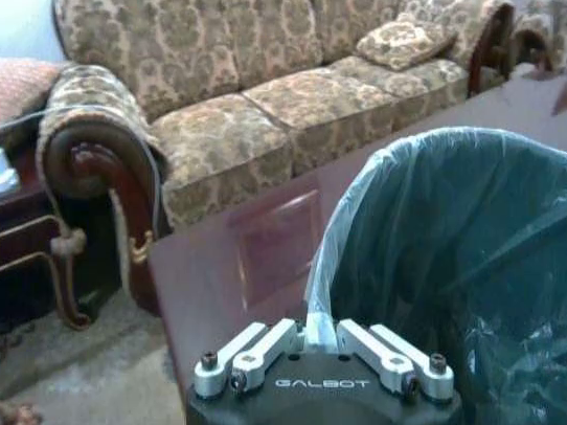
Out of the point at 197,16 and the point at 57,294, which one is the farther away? The point at 197,16 is further away.
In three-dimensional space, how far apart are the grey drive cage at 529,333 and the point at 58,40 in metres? I'd need a view that shows the grey drive cage, and this one doesn't.
